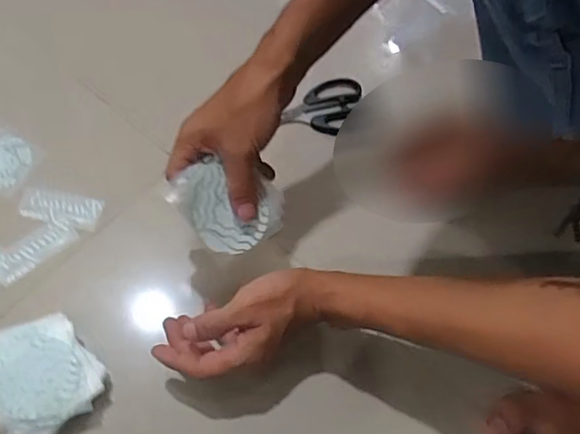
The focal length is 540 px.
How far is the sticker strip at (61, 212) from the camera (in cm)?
59.0
